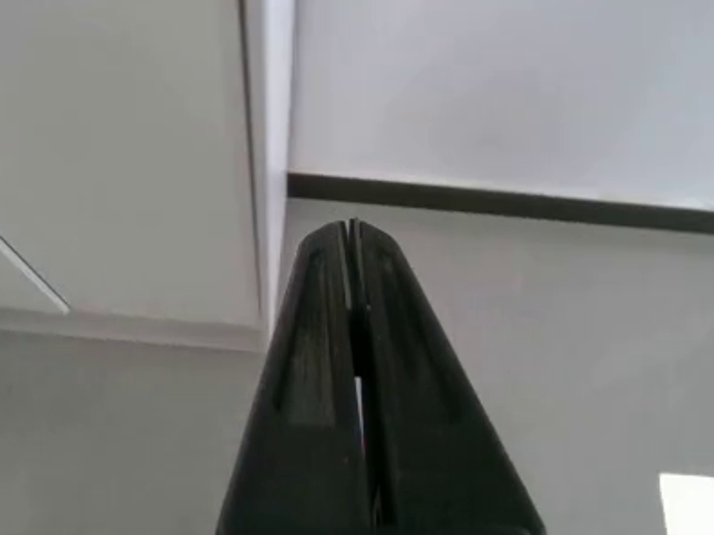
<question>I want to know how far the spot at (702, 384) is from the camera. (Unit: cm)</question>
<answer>Approximately 107.0 centimeters</answer>
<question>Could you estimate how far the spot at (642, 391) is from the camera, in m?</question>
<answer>Approximately 1.052 meters</answer>
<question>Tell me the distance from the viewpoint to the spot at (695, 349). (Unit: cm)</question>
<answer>Approximately 109.4 centimeters</answer>
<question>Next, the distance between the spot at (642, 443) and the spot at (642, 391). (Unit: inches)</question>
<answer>Approximately 3.5 inches</answer>
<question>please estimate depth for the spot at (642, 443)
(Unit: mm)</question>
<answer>Approximately 1016 millimeters</answer>
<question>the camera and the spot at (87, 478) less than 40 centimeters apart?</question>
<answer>No</answer>
